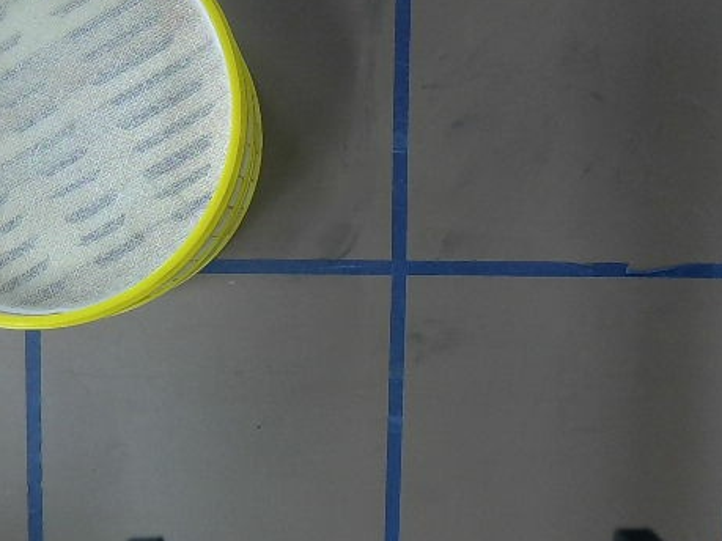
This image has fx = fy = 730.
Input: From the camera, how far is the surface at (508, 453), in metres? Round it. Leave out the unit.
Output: 0.50
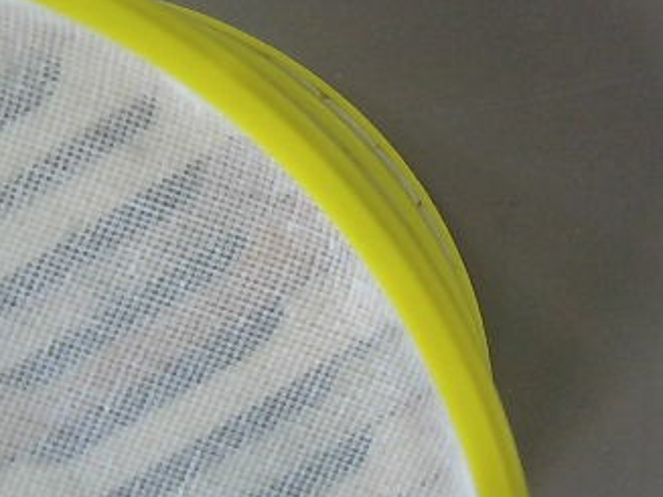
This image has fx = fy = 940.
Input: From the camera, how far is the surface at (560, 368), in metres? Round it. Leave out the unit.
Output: 0.25
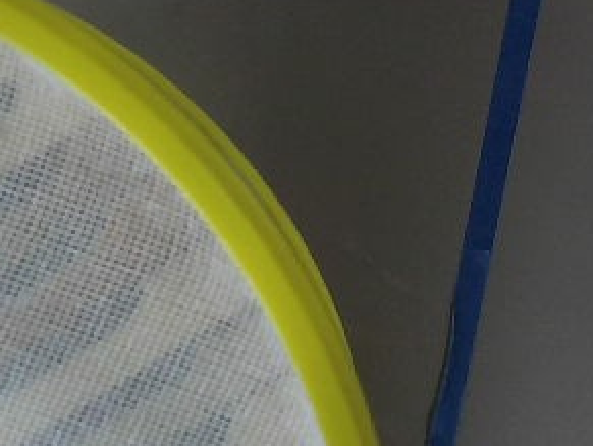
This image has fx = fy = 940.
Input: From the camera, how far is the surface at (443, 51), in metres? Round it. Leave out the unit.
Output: 0.31
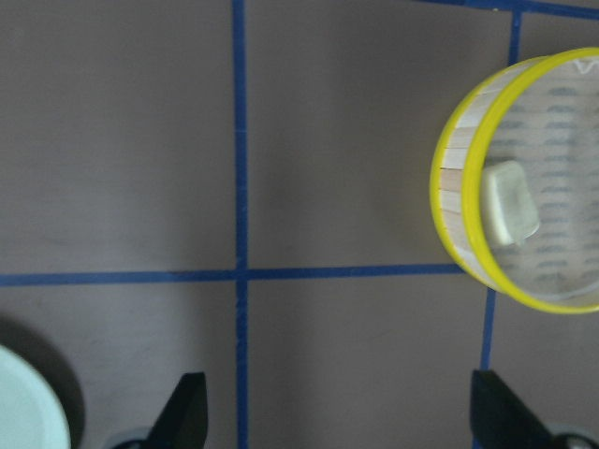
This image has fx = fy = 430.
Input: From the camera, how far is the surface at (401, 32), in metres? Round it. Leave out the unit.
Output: 0.36
